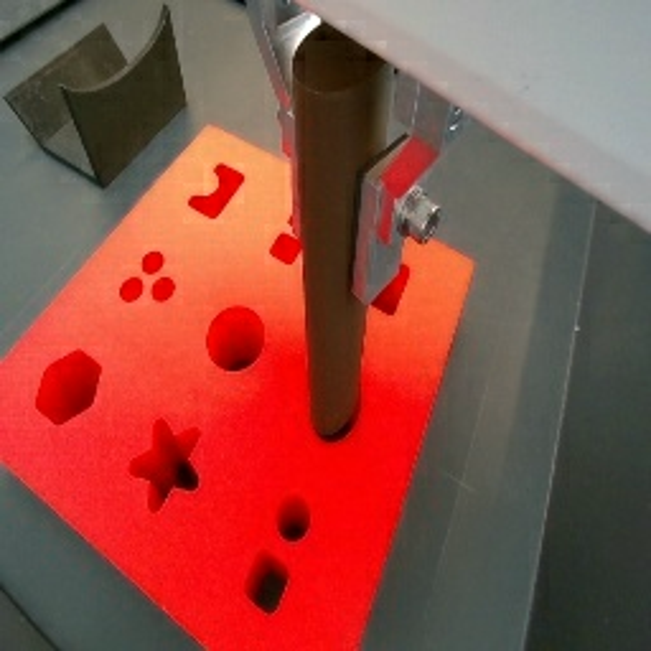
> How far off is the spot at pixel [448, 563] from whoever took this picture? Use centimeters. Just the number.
23.8
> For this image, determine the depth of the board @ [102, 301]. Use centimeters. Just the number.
25.0
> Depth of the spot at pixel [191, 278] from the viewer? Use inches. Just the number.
10.2
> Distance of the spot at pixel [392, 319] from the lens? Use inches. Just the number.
9.9
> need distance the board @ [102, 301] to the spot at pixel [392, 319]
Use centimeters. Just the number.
18.3
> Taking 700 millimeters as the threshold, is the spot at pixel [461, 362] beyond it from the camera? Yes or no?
no
